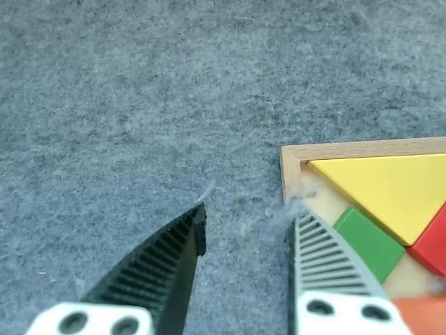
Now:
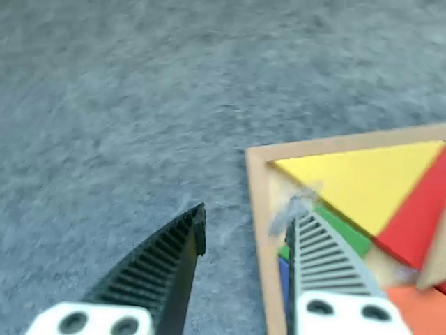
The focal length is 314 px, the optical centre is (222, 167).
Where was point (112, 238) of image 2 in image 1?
[132, 217]
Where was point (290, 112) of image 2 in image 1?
[322, 109]
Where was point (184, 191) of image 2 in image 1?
[208, 178]
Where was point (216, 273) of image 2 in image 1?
[234, 262]
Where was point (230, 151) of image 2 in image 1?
[257, 142]
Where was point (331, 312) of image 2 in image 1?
on the gripper
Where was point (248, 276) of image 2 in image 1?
[266, 270]
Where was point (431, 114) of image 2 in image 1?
out of view
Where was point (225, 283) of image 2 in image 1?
[242, 273]
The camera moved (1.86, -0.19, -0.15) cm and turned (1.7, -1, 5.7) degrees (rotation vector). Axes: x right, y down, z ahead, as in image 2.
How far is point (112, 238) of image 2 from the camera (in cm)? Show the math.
Match in image 1: (132, 217)
Lens distortion: small
Without the rotation = (132, 217) rotated by (-1.7, 1, -5.7) degrees = (143, 235)
Shift in x = 143 - 112 = 31 px
Pixels from centre = 143 - 222 = -79 px
Depth = (focal length * move right - pixels from centre * move ahead) / shift = (314 * 1.86 - (-79) * (-0.15)) / 31 = (584.04 - 11.85) / 31 = 572.19 / 31 = 18.5 cm
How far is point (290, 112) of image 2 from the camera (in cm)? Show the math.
Match in image 1: (322, 109)
Lens distortion: small
Without the rotation = (322, 109) rotated by (-1.7, 1, -5.7) degrees = (322, 108)
Shift in x = 322 - 290 = 32 px
Pixels from centre = 322 - 222 = 100 px
Depth = (focal length * move right - pixels from centre * move ahead) / shift = (314 * 1.86 - 100 * (-0.15)) / 32 = (584.04 - (-15)) / 32 = 599.04 / 32 = 18.7 cm
